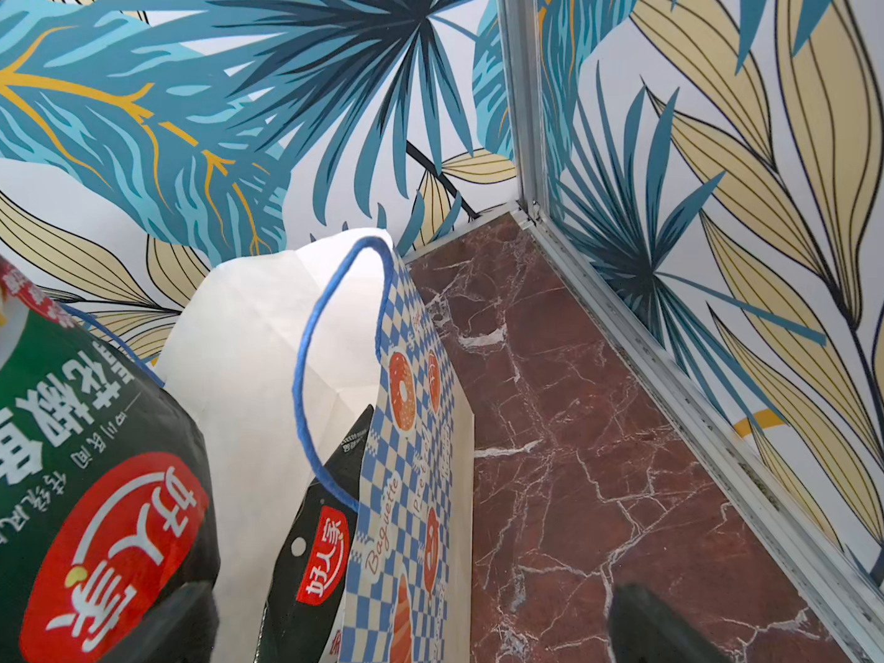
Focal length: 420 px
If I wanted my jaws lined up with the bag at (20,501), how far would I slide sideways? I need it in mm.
My estimate is 129 millimeters to the left.
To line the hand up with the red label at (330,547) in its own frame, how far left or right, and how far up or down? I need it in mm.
Move 45 millimeters to the left and 100 millimeters down.
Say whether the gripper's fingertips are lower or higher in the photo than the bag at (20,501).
In the photo, the gripper's fingertips appear lower than the bag at (20,501).
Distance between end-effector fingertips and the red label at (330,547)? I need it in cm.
Roughly 15.2 centimeters.
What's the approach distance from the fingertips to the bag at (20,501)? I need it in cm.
Roughly 4.1 centimeters ahead of the tips.
